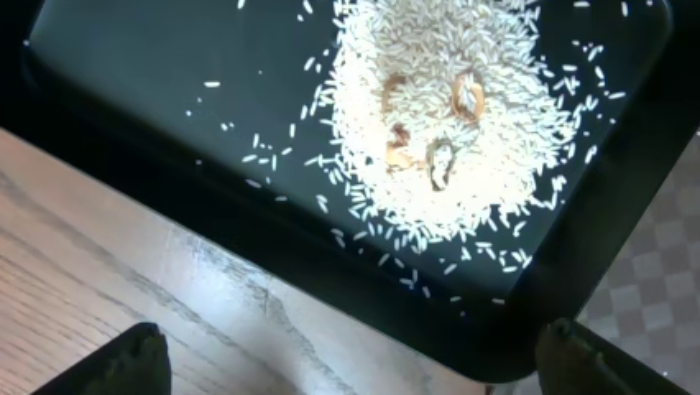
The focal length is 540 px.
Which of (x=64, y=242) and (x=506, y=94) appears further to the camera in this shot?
(x=64, y=242)

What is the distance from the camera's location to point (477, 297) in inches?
9.93

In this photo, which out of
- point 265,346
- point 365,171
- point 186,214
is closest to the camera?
point 186,214

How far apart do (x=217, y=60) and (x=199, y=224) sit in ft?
0.244

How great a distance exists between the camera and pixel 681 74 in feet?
0.701

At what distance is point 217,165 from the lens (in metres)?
0.244

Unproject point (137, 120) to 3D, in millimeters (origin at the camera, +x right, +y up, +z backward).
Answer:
(-97, 35, -241)

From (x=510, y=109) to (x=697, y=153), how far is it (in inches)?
3.42

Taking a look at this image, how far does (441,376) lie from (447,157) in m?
0.109

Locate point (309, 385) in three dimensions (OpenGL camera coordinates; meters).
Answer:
(-0.020, -0.092, -0.268)

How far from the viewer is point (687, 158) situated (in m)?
0.235

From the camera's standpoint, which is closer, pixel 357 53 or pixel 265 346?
pixel 357 53

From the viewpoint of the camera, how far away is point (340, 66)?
230 millimetres

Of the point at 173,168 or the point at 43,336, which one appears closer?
the point at 173,168

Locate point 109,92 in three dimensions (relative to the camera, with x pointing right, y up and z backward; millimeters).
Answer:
(-110, 48, -239)

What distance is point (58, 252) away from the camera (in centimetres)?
25.8

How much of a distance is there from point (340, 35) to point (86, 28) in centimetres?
11.5

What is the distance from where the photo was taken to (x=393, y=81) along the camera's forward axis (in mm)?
228

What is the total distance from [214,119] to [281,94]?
0.033 metres

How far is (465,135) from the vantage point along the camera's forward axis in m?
0.228

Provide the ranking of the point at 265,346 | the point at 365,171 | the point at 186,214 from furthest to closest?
the point at 265,346 > the point at 365,171 > the point at 186,214

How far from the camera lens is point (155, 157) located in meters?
0.242

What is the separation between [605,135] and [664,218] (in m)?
0.047
